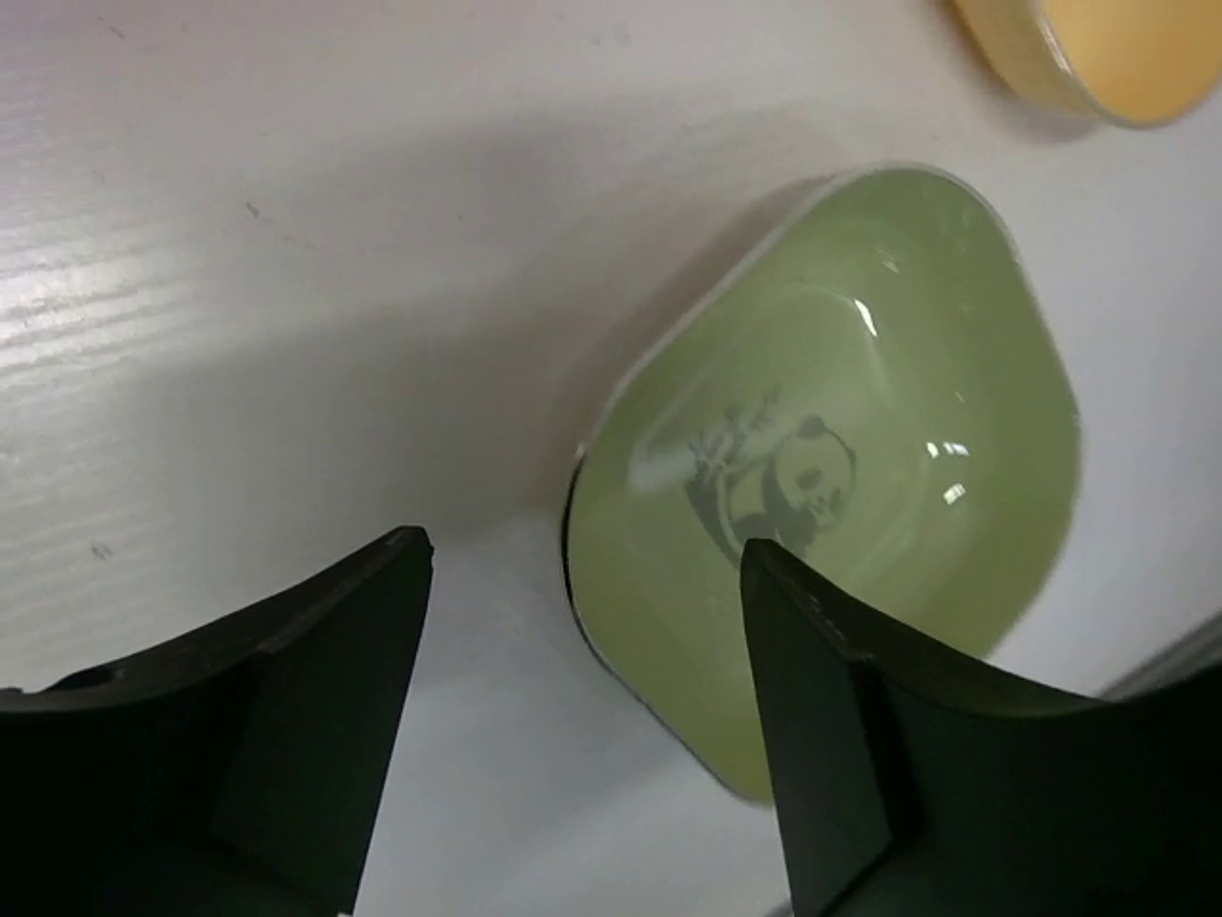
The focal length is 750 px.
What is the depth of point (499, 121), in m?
0.160
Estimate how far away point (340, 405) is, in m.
0.158
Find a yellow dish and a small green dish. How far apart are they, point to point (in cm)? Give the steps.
Yellow dish: pixel (1121, 62), depth ~ 21.9 cm
Small green dish: pixel (860, 405), depth ~ 21.9 cm
Offset in the image plane ~ 12.8 cm
Depth offset = 21.9 - 21.9 = 0.0 cm
Straight-line distance = sqrt(offset in the image plane**2 + depth offset**2) = sqrt(12.8**2 + 0.0**2) = 12.8 cm
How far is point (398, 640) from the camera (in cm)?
13.2
